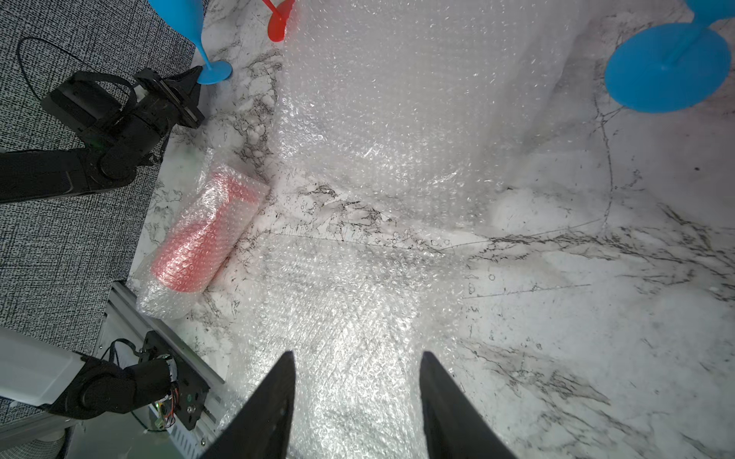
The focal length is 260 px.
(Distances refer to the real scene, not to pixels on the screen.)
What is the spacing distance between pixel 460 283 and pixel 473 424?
0.224m

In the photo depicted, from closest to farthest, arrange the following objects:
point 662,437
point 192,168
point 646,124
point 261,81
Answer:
point 662,437 < point 646,124 < point 261,81 < point 192,168

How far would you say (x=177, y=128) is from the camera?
596 millimetres

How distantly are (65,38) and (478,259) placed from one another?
797 mm

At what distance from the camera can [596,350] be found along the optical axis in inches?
8.52

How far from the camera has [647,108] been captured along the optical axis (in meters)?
0.223

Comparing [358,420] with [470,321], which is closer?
[470,321]

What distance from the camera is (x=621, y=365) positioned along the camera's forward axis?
0.683 ft

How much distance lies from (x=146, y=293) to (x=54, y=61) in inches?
18.28

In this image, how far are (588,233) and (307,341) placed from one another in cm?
33.0

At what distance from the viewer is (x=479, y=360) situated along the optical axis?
0.833 feet

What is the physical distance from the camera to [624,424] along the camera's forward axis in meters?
0.203

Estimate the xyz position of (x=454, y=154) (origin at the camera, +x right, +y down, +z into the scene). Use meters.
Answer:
(0.110, -0.074, 0.295)

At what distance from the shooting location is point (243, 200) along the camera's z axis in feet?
1.272

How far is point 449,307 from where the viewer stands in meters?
0.272

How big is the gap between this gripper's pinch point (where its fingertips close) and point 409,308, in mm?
209

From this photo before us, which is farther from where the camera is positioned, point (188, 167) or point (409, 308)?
point (188, 167)

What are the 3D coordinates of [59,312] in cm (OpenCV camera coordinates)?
(-65.8, 18.4, 56.5)

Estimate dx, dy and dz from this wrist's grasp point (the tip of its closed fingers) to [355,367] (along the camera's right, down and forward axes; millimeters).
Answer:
(-4, 112, 215)

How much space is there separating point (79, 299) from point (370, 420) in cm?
71.6

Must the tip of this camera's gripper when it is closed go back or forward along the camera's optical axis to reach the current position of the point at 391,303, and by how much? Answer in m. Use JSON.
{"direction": "forward", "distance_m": 0.208}

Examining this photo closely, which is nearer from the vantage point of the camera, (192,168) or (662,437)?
(662,437)

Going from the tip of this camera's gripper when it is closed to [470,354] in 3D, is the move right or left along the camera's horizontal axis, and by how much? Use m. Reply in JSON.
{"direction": "right", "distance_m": 0.112}

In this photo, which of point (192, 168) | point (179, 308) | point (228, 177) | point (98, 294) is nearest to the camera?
point (228, 177)

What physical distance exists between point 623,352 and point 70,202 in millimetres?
894

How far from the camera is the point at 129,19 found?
54.6 cm

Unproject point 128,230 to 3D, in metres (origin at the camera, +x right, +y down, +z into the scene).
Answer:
(-0.563, 0.017, 0.628)
